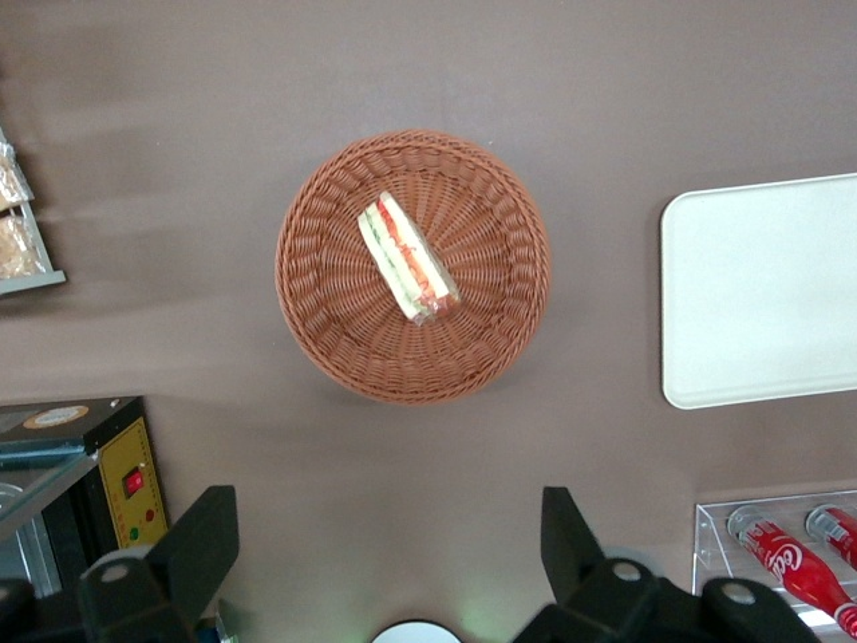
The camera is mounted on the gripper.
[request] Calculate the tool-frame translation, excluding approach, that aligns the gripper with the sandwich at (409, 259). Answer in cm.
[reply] Move the gripper 0.8cm left and 6.2cm up.
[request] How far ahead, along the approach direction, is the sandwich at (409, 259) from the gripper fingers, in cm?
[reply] The sandwich at (409, 259) is 35.9cm ahead.
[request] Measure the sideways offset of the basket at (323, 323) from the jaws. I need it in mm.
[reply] Estimate: 110mm left.
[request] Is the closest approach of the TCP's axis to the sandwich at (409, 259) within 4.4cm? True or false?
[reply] False
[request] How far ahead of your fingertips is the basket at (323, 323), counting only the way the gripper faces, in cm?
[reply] Roughly 43.4cm ahead of the tips.
